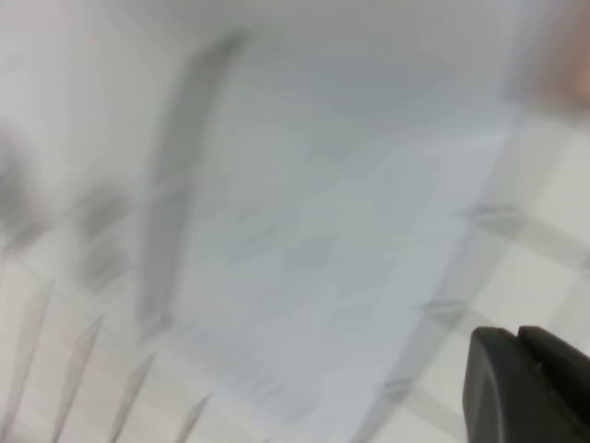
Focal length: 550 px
i need the depth for the point at <146, 55>
I need it in inches. Return JSON.
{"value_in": 9.8}

How far does the camera sit from the point at <213, 206> (inches)? Return JSON.
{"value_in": 10.1}

What depth would a depth sensor at the camera report for the point at <240, 354> (inches)? Return JSON.
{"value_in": 11.5}

